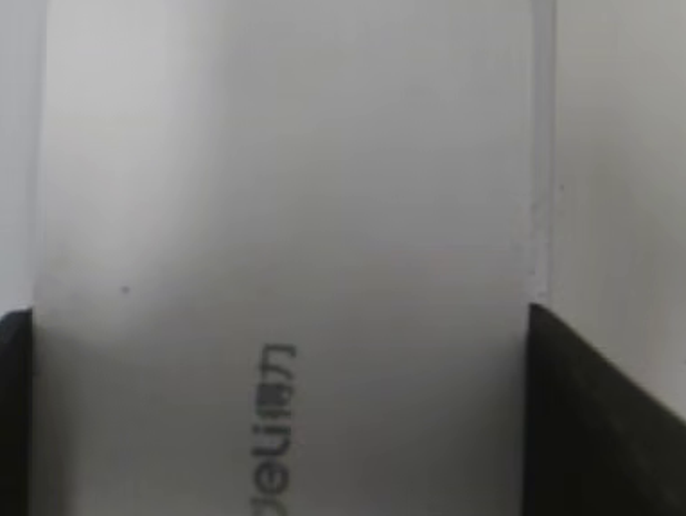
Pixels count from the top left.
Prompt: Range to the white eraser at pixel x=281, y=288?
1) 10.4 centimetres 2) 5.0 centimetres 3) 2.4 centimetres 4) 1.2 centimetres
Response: 1)

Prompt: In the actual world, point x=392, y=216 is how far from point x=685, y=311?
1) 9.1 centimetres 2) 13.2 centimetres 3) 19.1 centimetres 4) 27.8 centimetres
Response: 1)

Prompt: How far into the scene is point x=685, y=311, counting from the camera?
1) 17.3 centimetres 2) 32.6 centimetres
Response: 1)

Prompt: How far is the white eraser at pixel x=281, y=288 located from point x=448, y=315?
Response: 2.0 centimetres

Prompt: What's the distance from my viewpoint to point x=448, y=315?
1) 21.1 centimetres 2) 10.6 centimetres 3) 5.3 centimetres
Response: 2)

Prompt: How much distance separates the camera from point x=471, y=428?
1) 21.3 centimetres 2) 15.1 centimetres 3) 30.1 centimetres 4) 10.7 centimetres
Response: 4)

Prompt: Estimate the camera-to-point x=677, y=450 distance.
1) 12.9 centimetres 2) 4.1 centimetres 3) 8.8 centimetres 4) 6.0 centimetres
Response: 3)

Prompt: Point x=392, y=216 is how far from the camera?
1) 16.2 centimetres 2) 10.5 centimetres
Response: 2)

